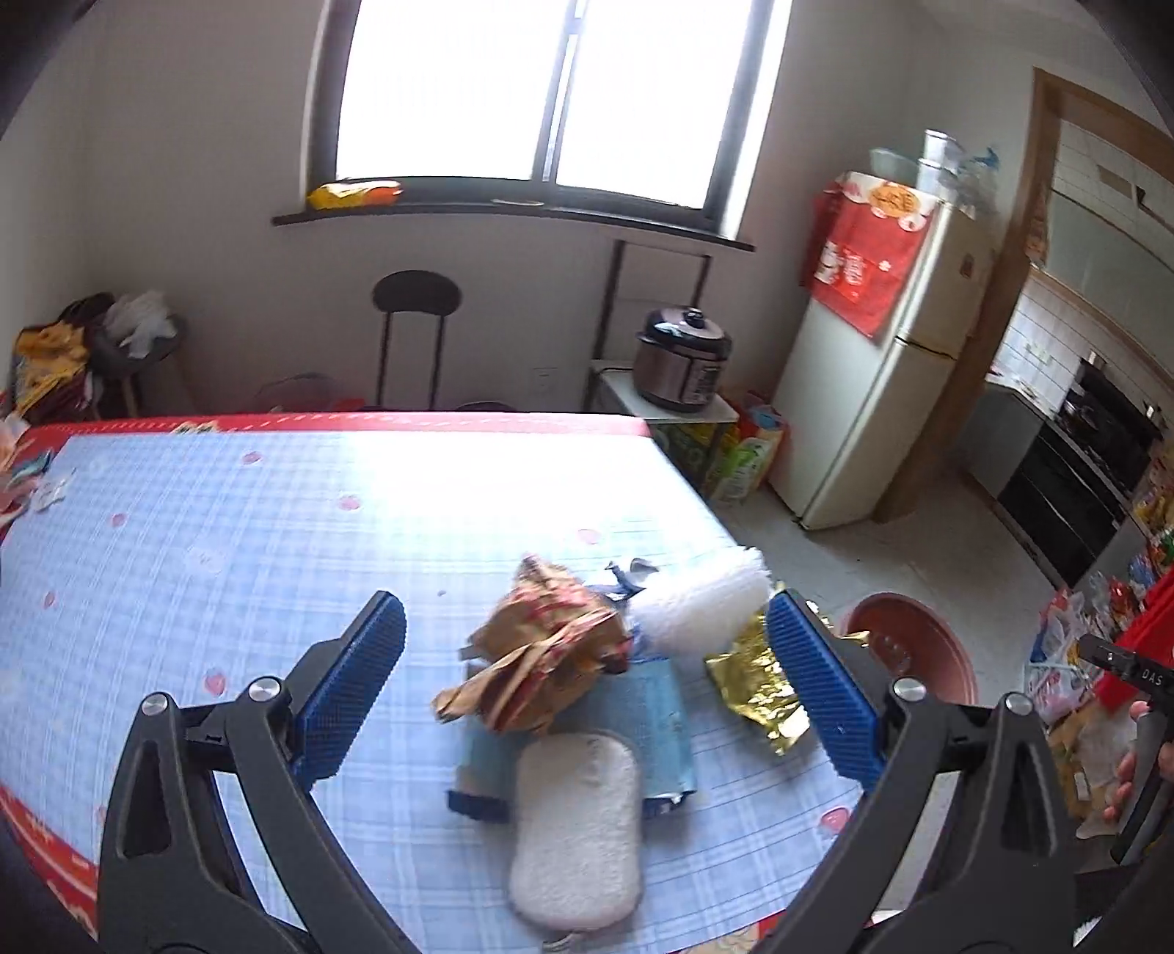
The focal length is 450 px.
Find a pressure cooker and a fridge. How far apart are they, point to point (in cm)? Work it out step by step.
Pressure cooker: pixel (682, 352), depth ≈ 122.0 cm
Fridge: pixel (853, 395), depth ≈ 138.7 cm
Offset across the image ≈ 67.6 cm
Depth offset = 138.7 - 122.0 = 16.7 cm
Total distance = sqrt(offset across the image^2 + depth offset^2) = sqrt(67.6^2 + 16.7^2) = 69.6 cm
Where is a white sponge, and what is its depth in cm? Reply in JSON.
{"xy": [577, 800], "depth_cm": 24.0}
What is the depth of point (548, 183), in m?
1.229
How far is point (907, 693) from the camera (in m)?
0.060
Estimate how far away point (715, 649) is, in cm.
35.5
